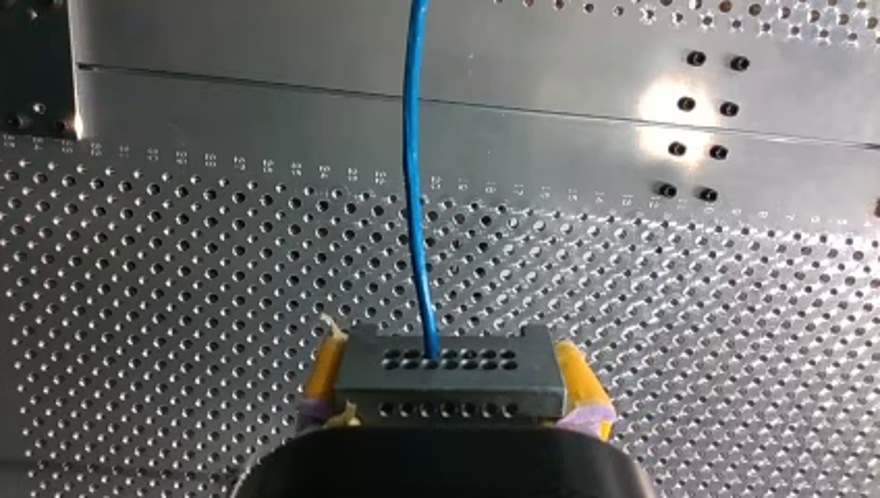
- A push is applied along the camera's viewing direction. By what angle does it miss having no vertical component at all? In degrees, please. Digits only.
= 73
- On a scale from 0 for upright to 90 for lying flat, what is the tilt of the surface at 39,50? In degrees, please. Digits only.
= 89
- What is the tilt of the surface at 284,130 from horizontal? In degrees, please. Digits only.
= 0
